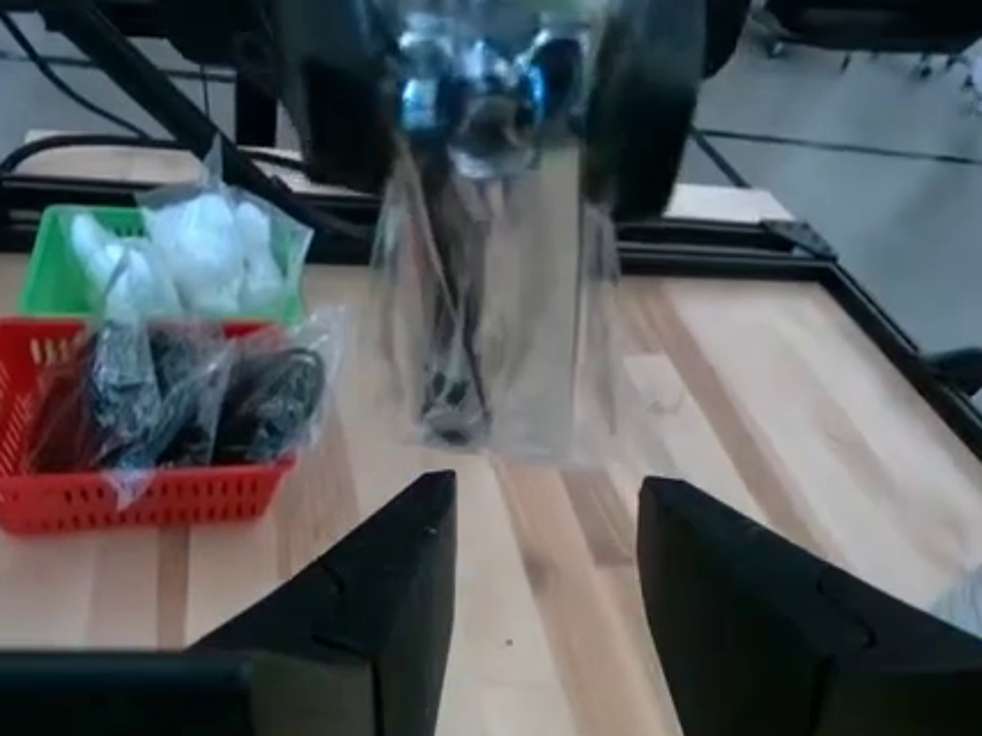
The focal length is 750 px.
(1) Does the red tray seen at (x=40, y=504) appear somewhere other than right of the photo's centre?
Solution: yes
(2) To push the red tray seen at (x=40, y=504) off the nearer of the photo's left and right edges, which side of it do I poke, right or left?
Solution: right
